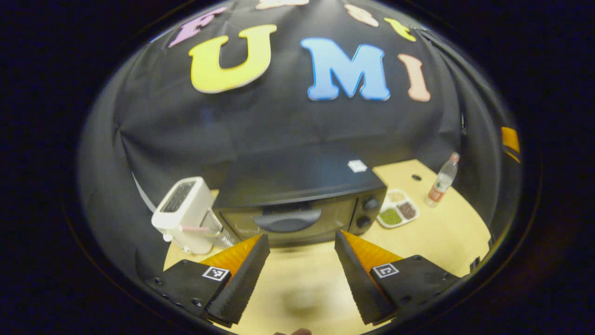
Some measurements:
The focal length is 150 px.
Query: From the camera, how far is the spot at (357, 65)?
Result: Close to 15.4in.
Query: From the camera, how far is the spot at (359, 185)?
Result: Close to 9.2in.
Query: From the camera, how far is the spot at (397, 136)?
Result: Close to 22.6in.
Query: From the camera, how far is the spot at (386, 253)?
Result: Close to 3.3in.
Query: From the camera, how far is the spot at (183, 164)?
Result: Close to 21.0in.
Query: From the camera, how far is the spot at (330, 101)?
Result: Close to 18.8in.
